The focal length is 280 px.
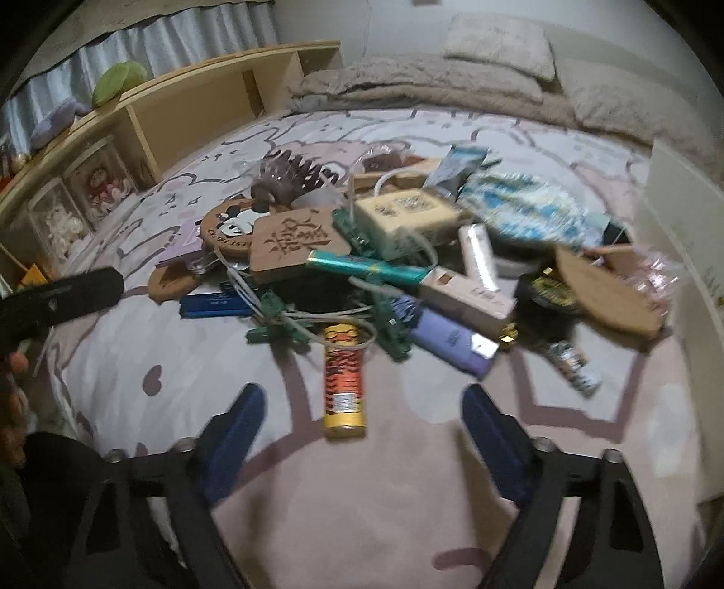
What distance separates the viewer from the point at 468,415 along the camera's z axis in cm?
10.1

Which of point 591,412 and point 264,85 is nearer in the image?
point 591,412

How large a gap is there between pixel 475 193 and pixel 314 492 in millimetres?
230

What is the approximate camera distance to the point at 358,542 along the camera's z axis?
0.094m

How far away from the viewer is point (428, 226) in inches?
6.98

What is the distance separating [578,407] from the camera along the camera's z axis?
0.114 metres

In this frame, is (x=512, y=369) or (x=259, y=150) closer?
(x=512, y=369)

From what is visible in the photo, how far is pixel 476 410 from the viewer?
0.309 feet

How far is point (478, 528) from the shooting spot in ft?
0.290

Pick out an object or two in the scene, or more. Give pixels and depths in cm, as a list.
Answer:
- blue patterned bag (525, 213): 17.9 cm
- green clips (276, 324): 17.9 cm

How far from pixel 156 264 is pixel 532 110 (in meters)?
0.884

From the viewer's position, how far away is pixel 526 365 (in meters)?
0.140

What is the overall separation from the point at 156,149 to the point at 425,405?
1.038 metres

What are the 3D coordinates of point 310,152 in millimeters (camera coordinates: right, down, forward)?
(-108, -314, 480)

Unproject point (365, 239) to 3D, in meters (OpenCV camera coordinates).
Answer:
(0.001, -0.050, 0.191)

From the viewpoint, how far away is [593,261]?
0.163 meters

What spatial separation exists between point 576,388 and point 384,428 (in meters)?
0.112

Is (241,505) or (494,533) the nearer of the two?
(494,533)
